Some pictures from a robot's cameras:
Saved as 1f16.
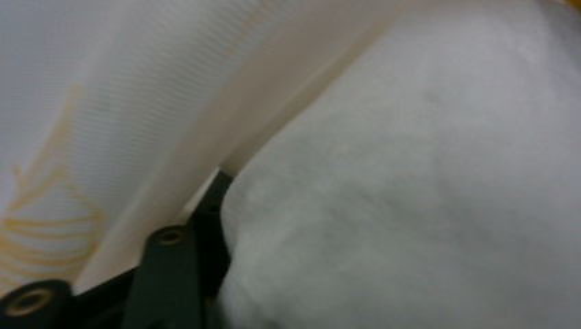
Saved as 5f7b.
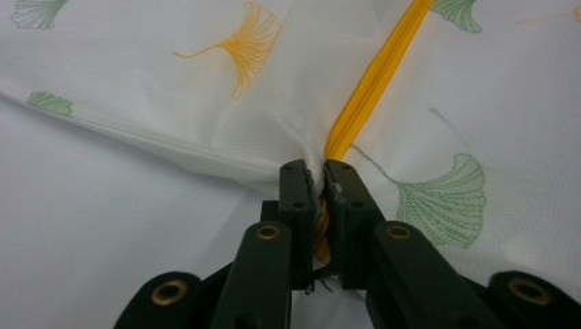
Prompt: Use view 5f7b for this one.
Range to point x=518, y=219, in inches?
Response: Around 4.8 in.

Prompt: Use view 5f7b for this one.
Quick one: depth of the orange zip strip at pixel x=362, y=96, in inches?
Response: The depth is 5.5 in.

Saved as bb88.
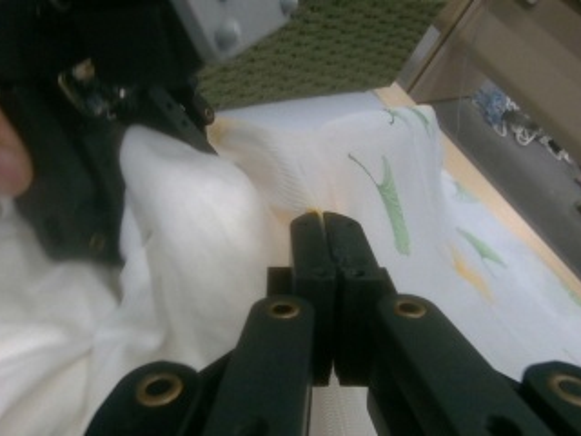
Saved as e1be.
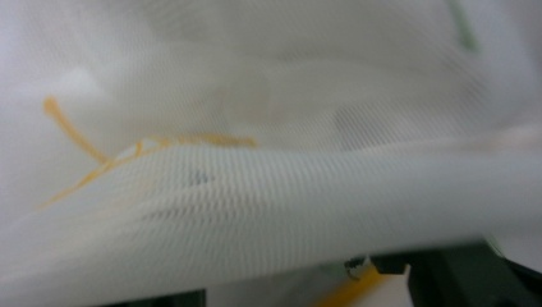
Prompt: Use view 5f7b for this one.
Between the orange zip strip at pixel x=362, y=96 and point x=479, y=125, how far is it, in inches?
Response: About 2.4 in apart.

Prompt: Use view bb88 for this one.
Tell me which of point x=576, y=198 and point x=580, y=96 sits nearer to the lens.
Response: The nearer one is point x=580, y=96.

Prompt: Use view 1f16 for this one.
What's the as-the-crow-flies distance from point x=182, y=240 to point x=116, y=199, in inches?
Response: They're about 1.8 in apart.

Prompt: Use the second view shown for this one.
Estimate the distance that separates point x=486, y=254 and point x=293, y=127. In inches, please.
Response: Close to 3.6 in.

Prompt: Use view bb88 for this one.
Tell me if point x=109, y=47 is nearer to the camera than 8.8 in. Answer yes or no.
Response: Yes.

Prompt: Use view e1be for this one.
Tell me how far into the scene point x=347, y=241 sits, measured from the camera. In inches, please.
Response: It's about 2.6 in away.

